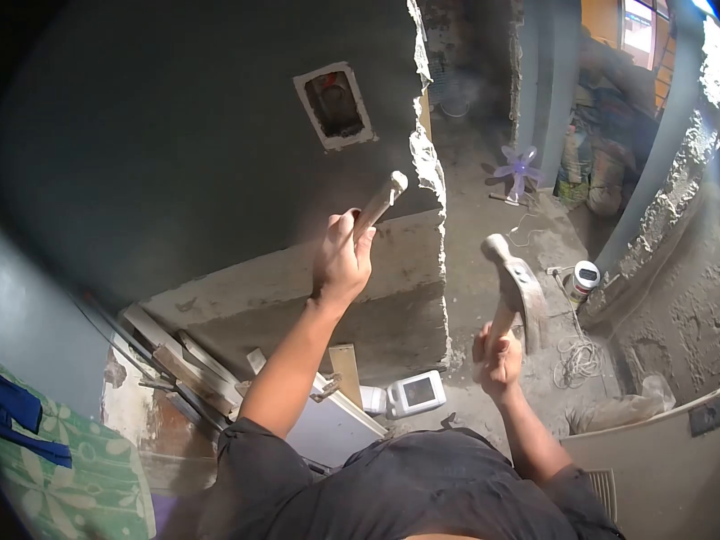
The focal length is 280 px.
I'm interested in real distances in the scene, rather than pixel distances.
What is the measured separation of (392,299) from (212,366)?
2.355 feet

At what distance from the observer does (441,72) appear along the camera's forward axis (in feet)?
8.418

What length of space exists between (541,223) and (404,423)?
1.727 metres

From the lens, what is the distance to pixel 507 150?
1732mm

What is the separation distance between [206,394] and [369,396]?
2.656 ft

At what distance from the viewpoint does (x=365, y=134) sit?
0.322m

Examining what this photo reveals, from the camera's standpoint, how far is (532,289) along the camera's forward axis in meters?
0.227

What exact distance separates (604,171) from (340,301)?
2.365 m

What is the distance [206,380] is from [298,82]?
3.225ft

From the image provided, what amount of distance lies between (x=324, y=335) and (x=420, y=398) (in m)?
1.125

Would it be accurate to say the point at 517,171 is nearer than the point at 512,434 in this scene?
No

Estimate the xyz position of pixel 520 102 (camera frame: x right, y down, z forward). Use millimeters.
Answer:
(1095, -1224, 1459)

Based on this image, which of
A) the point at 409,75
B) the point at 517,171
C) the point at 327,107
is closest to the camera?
the point at 409,75

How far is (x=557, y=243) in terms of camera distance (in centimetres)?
160.8

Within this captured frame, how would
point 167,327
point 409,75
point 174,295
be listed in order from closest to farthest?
1. point 409,75
2. point 174,295
3. point 167,327

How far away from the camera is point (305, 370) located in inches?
14.83

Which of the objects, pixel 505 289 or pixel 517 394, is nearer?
pixel 505 289

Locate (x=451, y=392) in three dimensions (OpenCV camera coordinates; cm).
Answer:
(50.4, 68.7, 138.3)

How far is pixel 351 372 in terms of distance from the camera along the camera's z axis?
96.0cm

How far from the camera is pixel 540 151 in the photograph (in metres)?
1.603

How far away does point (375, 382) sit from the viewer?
57.93 inches

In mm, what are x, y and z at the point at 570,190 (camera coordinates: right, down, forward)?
(1753, -718, 1772)

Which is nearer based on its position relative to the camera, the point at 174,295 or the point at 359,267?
the point at 359,267
